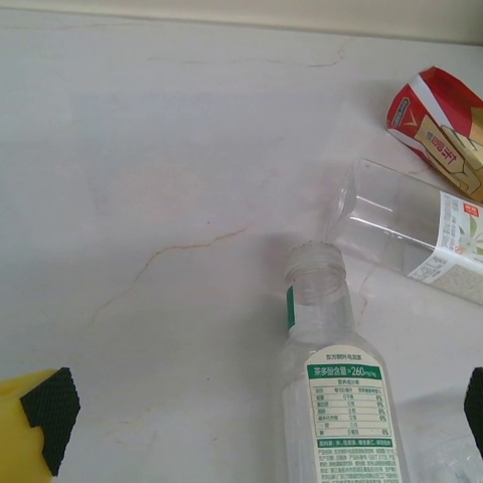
Distance of the green-and-white label at <354, 442> from the lens? Approximately 182 millimetres
Estimate the sideways and vertical offset of the green-and-white label at <354, 442> from the gripper's line of sight. Right by 41 millimetres, down by 91 millimetres
How much more forward travel do the fingers need to be level with the bottle at <392, 220>? Approximately 197 millimetres
